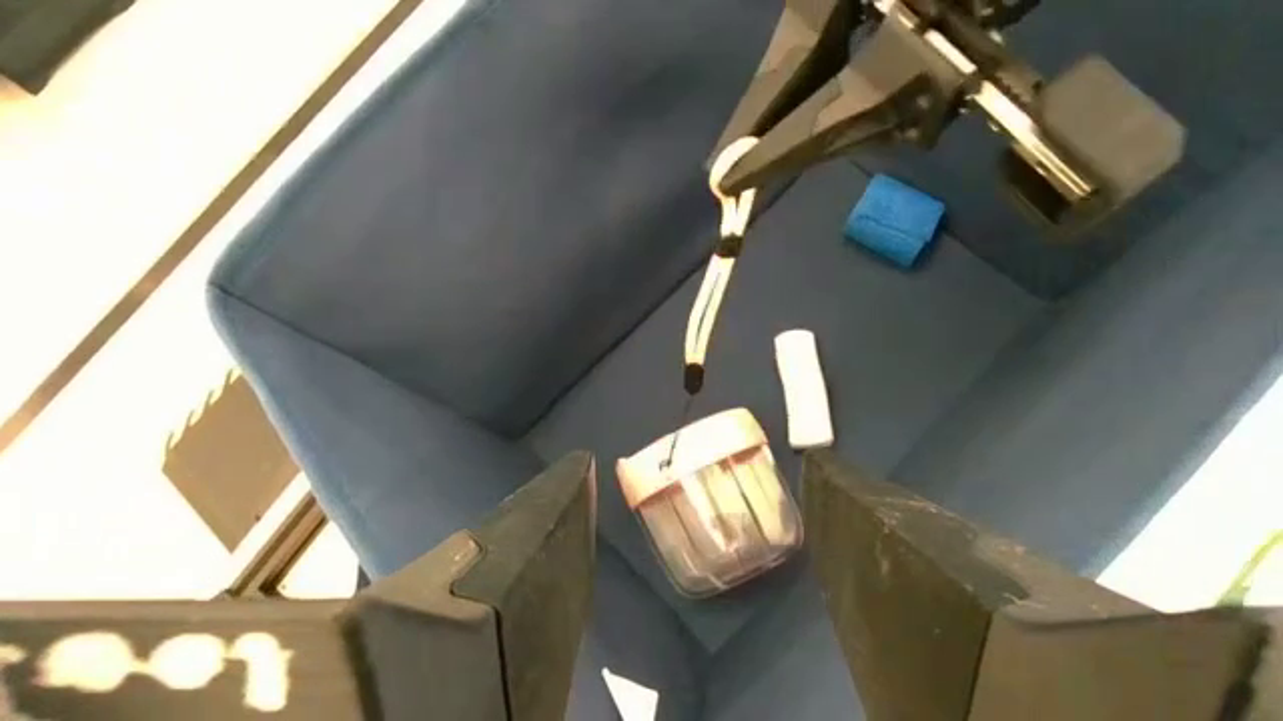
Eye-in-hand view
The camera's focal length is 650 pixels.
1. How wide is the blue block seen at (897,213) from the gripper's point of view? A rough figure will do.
about 6 centimeters
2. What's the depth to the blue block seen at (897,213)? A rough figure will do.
about 44 centimeters
